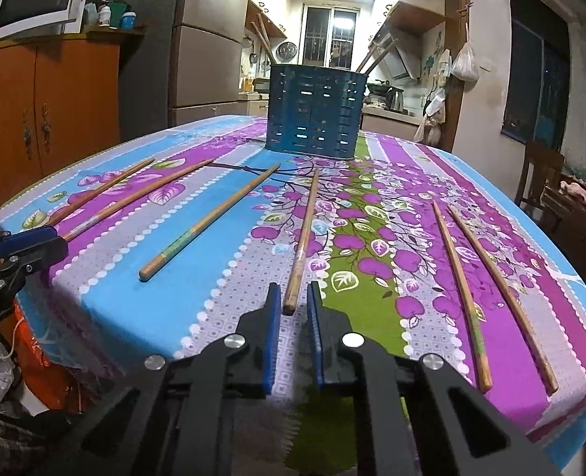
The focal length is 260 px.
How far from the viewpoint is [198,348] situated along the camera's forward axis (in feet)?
0.34

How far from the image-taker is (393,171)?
1.229 feet

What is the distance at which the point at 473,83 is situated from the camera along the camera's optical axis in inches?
42.29

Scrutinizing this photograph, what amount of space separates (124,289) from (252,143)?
1.190ft

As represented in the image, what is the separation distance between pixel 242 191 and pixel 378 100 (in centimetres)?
222.8

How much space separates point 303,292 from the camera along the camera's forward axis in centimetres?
14.4

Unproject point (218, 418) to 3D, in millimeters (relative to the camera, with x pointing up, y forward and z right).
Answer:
(-44, 50, -18)

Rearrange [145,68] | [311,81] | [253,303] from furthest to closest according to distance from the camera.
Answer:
[145,68], [311,81], [253,303]

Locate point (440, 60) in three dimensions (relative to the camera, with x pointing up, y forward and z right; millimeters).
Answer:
(1161, 1192, 975)

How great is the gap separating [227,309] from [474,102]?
1.76 meters

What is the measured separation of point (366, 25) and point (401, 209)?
382.2cm

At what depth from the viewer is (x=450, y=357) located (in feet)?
0.35

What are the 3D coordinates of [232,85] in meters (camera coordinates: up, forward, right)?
(0.816, 1.191, -0.325)

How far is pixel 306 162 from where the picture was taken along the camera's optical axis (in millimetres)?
358

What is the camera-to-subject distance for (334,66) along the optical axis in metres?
3.01

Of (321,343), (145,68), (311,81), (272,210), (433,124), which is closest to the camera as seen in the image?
(321,343)

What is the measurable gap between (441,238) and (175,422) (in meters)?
0.24

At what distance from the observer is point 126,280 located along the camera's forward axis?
13.2cm

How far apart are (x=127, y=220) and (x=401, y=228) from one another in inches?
9.47

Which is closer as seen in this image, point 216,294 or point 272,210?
point 216,294

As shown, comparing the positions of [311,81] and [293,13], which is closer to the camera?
[311,81]

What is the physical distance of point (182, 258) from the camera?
0.518ft

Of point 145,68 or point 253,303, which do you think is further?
point 145,68
